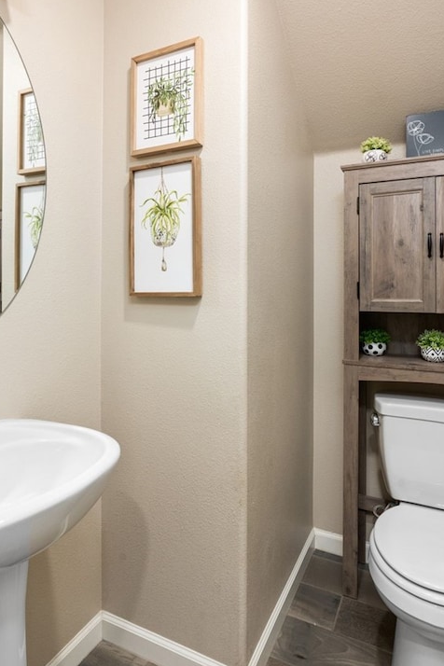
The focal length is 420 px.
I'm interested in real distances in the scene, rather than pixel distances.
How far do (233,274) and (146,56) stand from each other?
2.59 feet

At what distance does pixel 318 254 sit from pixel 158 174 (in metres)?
1.04

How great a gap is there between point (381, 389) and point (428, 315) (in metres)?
0.40

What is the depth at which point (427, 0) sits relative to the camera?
1.37 metres

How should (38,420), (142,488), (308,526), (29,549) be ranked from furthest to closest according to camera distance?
(308,526), (142,488), (38,420), (29,549)

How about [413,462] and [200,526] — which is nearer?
[200,526]

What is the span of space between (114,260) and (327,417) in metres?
1.32

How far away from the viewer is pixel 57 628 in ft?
4.73

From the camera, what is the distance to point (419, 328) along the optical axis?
1.91 m

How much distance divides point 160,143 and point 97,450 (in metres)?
0.94

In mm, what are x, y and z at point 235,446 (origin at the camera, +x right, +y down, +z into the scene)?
(43, 340, 1319)

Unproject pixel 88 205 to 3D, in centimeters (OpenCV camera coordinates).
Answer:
(-46, -45, 143)

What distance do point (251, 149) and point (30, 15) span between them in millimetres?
760

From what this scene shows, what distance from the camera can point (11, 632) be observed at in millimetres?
1003

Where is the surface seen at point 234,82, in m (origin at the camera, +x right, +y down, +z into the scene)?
(0.04, -0.76, 1.20)

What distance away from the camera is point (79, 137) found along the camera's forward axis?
1372mm

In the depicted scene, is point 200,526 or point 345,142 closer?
point 200,526

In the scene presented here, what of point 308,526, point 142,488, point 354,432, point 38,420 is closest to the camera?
point 38,420

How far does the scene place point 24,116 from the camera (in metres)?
1.19

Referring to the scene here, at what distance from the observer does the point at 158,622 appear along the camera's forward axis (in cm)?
151

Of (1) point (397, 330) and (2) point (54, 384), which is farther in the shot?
(1) point (397, 330)

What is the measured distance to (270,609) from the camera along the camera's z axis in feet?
5.31

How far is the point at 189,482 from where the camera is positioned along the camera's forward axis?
55.3 inches
